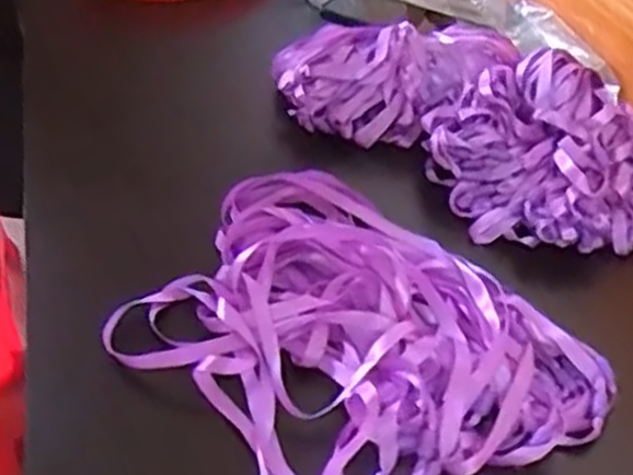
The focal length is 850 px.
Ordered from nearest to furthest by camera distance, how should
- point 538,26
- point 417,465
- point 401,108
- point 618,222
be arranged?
point 417,465, point 618,222, point 401,108, point 538,26

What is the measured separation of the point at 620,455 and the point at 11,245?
4.520 ft

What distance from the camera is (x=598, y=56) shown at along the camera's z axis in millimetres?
773

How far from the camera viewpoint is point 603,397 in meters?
0.493

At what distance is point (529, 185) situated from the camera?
61.1 cm

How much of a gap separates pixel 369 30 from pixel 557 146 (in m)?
0.193

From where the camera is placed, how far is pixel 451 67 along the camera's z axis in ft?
2.300

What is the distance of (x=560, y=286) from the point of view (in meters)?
0.610

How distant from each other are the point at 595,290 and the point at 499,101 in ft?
0.516

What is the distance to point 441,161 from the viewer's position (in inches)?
24.94

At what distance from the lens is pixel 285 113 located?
73.8 centimetres

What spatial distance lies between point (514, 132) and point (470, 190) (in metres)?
0.056

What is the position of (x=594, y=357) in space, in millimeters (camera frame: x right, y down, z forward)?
(162, 70, 507)

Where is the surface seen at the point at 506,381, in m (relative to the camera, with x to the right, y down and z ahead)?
(0.106, 0.080, 0.481)

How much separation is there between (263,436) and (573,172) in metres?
0.293

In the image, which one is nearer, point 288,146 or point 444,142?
point 444,142

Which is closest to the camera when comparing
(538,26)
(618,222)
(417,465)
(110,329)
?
(417,465)

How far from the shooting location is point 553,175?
1.990 ft

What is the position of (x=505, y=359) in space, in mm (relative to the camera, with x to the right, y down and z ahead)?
(106, 69, 488)

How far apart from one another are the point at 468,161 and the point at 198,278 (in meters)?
0.221

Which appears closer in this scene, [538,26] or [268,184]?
[268,184]

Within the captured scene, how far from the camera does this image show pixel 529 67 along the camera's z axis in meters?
0.651

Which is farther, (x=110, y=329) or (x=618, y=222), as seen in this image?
(x=618, y=222)
